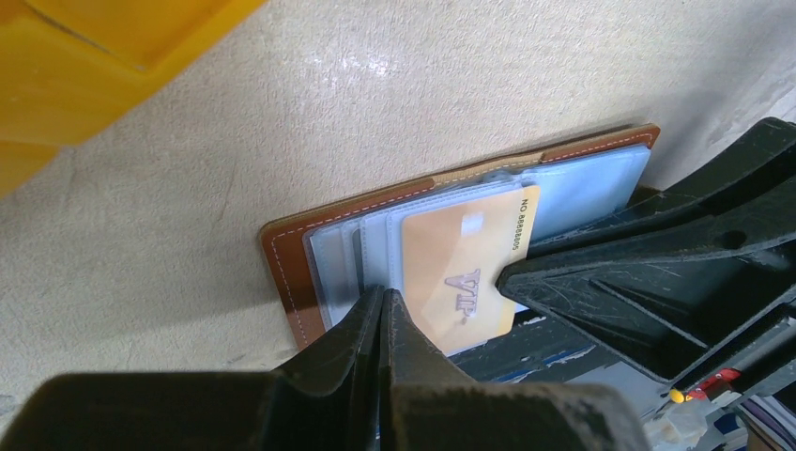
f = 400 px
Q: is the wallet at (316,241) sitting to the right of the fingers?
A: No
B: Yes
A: A
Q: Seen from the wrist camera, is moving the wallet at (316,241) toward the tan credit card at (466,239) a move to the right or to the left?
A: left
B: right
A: B
